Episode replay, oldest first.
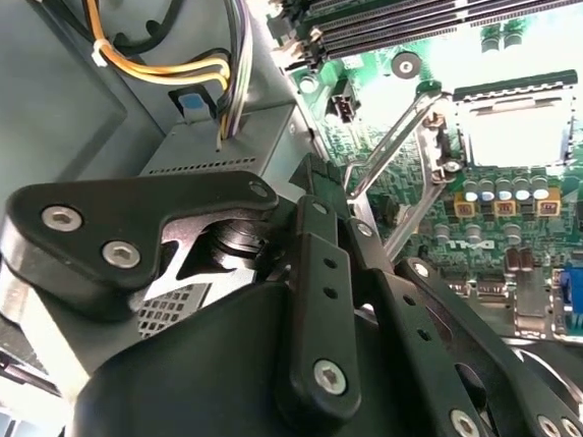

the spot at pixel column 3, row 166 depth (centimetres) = 16.9
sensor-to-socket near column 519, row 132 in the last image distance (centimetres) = 16.2
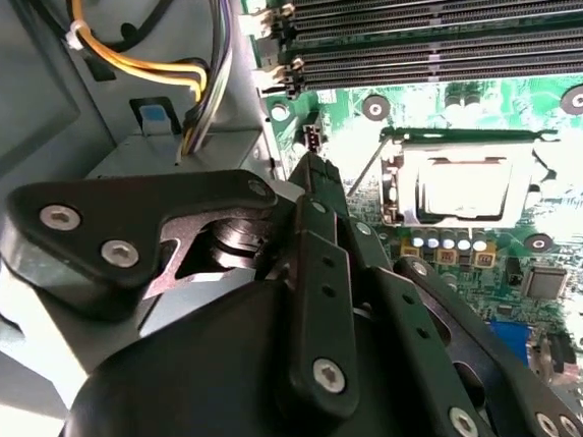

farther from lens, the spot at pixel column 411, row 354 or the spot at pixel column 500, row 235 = spot at pixel column 500, row 235
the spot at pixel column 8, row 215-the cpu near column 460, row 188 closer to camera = spot at pixel column 8, row 215
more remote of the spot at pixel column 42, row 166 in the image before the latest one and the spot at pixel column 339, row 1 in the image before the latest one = spot at pixel column 42, row 166 in the image before the latest one
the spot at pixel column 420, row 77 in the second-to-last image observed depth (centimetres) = 16.4
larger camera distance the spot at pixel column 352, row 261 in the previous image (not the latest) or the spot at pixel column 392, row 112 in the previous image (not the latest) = spot at pixel column 392, row 112 in the previous image (not the latest)
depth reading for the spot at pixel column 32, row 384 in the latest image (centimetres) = 11.2
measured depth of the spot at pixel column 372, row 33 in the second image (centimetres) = 14.7
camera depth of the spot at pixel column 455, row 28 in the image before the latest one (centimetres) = 13.8
